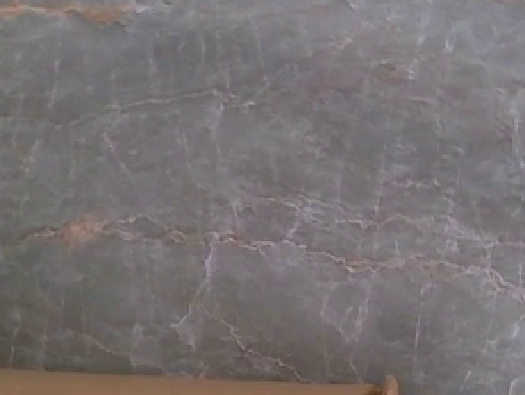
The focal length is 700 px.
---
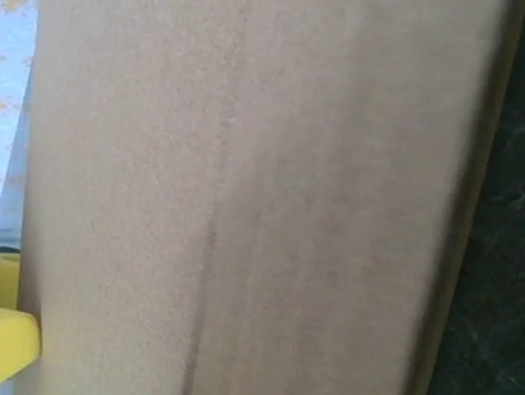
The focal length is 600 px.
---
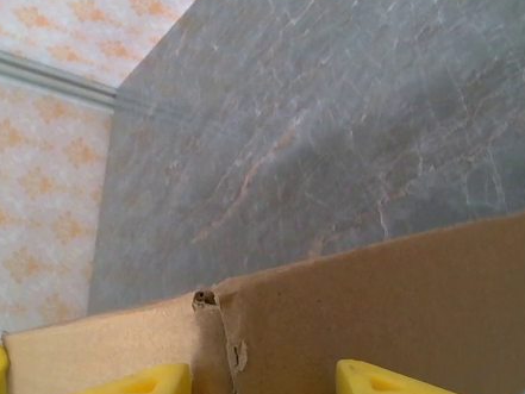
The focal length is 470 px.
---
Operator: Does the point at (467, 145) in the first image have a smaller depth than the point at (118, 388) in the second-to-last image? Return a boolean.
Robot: False
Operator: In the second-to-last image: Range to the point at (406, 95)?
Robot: 0.054 metres
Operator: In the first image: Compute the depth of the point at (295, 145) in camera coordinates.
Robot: 0.306 metres
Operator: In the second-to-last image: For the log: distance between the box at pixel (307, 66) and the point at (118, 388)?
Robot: 0.098 metres
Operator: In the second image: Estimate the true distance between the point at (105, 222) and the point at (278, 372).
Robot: 0.095 metres
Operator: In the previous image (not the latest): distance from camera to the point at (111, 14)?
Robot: 0.153 metres
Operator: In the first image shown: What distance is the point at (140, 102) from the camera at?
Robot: 0.325 metres
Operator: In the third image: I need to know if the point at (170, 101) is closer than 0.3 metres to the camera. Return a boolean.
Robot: False
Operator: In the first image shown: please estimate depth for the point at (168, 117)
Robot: 0.320 metres
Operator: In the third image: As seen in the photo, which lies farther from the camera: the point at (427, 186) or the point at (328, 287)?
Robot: The point at (427, 186)
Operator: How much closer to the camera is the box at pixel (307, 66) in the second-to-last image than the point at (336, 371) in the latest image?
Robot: 0.026 metres
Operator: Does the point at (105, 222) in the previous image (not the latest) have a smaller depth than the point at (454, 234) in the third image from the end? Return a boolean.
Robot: True
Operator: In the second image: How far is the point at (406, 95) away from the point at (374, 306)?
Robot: 0.019 metres
